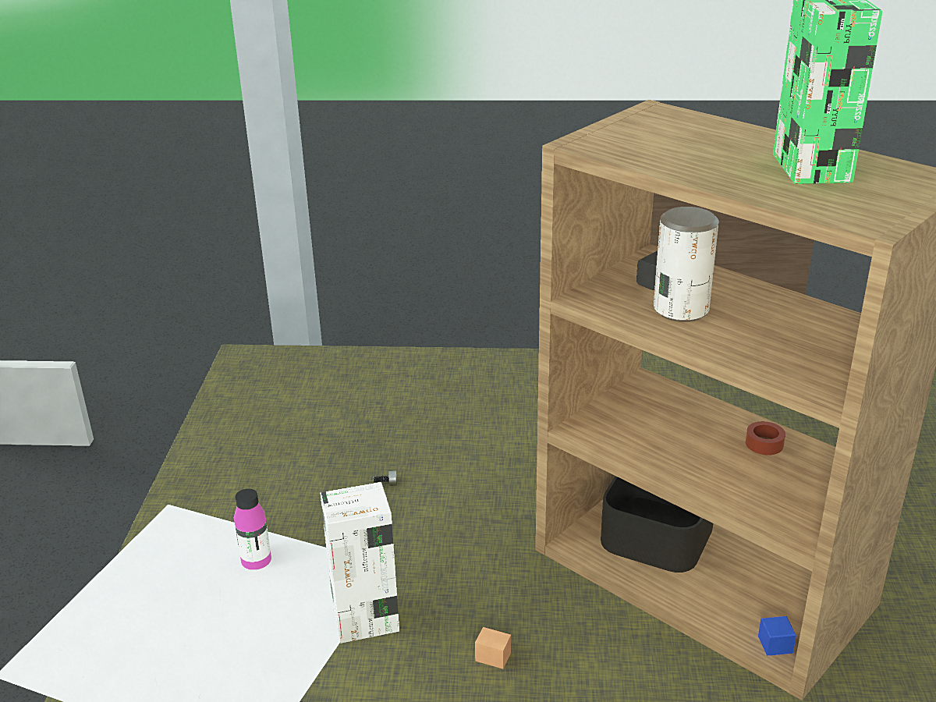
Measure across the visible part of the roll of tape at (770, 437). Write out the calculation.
Physical span ≈ 4.9 cm
Opposite edges: (746, 437), (785, 437)
Span in pixels = 785 - 746 = 39 px
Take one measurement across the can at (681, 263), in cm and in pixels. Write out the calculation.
Physical span ≈ 6.5 cm
Opposite edges: (656, 261), (713, 267)
Span in pixels = sqrt((713 - 656)^2 + (267 - 261)^2) = 57 px
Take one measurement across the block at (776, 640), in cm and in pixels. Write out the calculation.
Physical span ≈ 4.5 cm
Opposite edges: (775, 617), (778, 654)
Span in pixels = sqrt((778 - 775)^2 + (654 - 617)^2) = 37 px
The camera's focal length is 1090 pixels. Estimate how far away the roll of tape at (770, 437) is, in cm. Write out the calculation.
Distance from the camera = focal length * physical span / span in pixels = 1090 * 4.9 / 39 = 136.9 cm
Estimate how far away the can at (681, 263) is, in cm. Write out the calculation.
Distance from the camera = focal length * physical span / span in pixels = 1090 * 6.5 / 57 = 124.3 cm
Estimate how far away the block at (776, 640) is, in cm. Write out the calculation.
Distance from the camera = focal length * physical span / span in pixels = 1090 * 4.5 / 37 = 132.6 cm
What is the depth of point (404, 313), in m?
3.693
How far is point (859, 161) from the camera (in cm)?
118.1
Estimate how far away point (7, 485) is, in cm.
291.0
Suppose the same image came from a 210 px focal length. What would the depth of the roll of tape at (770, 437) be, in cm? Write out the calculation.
Distance from the camera = focal length * physical span / span in pixels = 210 * 4.9 / 39 = 26.4 cm
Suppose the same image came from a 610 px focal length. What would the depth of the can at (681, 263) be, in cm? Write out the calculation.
Distance from the camera = focal length * physical span / span in pixels = 610 * 6.5 / 57 = 69.6 cm
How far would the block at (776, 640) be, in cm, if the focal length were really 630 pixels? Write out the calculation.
Distance from the camera = focal length * physical span / span in pixels = 630 * 4.5 / 37 = 76.6 cm
